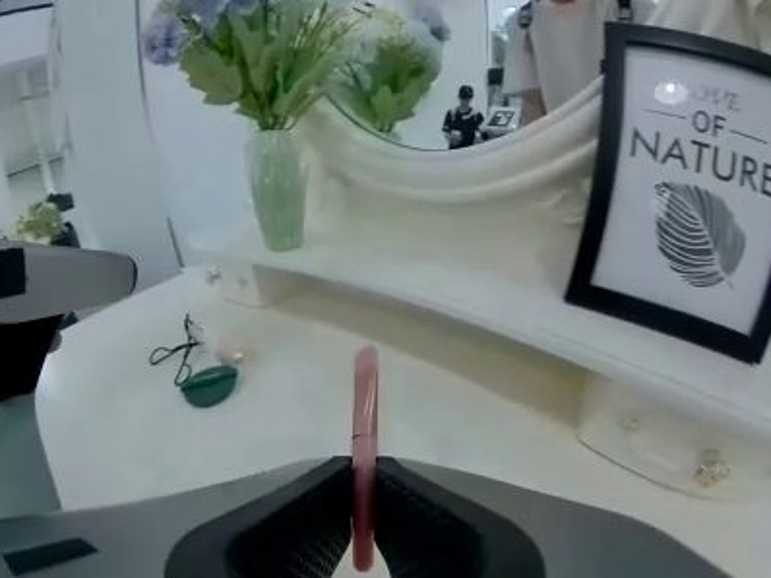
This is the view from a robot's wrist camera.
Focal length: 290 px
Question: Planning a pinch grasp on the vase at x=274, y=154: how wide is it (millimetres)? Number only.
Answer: 56

